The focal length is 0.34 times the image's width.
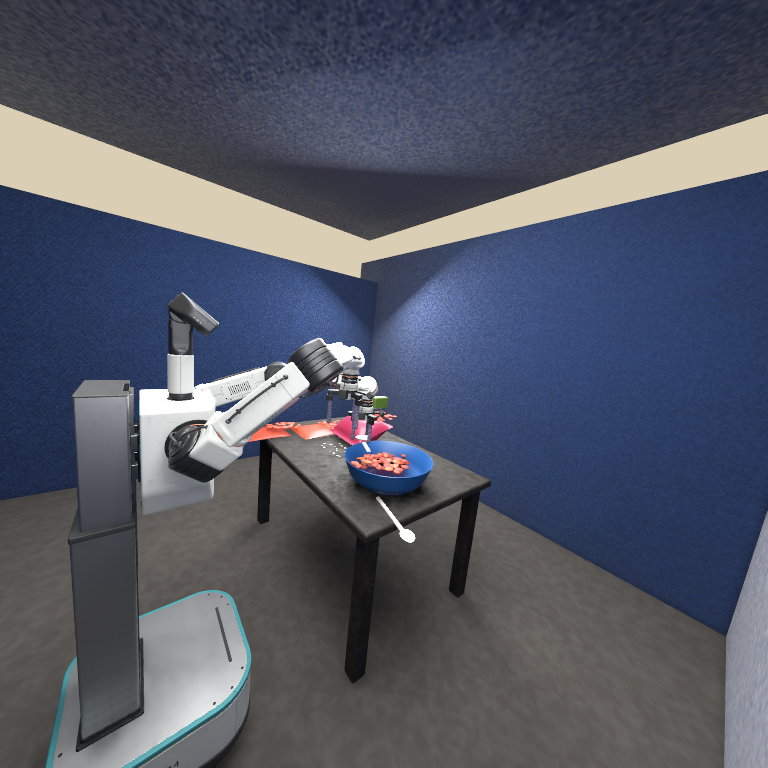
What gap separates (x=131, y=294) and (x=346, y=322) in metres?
2.043

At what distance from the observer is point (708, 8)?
1.102 metres

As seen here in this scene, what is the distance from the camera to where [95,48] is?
5.028 ft

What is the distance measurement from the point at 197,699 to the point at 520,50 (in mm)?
2812

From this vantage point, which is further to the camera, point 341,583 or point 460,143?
point 460,143

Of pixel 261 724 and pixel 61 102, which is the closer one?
pixel 261 724

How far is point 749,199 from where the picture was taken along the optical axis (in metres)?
1.504

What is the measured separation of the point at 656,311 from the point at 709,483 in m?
1.028

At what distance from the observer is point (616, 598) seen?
1.781 meters

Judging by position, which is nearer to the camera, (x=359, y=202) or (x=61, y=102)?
(x=61, y=102)

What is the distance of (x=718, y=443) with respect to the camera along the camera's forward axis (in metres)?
1.603

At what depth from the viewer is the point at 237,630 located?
112.2 centimetres

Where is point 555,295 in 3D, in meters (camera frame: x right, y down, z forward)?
(1.308, -0.675, 2.213)

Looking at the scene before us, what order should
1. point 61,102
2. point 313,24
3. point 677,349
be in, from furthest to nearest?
point 61,102
point 677,349
point 313,24

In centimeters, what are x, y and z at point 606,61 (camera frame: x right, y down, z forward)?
(102.3, -148.3, 133.5)

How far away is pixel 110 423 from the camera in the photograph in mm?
714

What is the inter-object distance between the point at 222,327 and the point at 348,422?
1763mm

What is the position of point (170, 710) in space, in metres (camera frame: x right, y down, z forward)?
(-0.643, 0.983, 0.874)

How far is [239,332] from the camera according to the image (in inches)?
114.05

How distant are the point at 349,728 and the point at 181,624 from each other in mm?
740

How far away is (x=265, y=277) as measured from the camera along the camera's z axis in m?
2.958

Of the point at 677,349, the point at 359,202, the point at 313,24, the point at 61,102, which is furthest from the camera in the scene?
the point at 359,202

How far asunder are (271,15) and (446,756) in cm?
303.7
